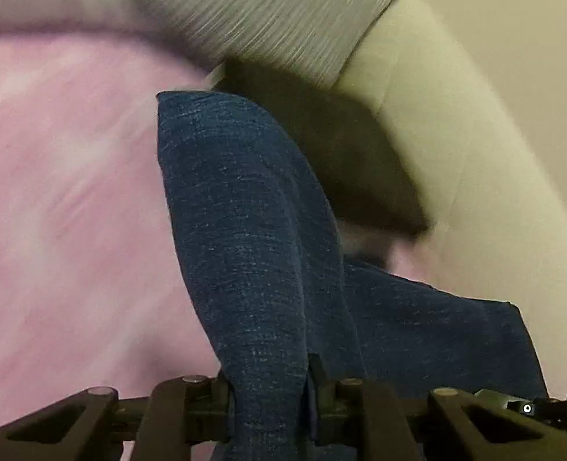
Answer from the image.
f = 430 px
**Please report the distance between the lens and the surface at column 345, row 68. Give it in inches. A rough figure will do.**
I'd estimate 31 inches.

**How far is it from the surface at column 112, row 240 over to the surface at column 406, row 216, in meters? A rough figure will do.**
It comes to 0.35 meters.

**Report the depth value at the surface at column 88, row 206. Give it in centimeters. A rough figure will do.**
39 centimeters.

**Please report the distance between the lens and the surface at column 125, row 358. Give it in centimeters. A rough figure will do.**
The camera is 34 centimeters from the surface at column 125, row 358.

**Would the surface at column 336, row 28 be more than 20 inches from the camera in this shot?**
Yes.

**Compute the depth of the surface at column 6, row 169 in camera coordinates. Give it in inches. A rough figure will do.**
About 14 inches from the camera.

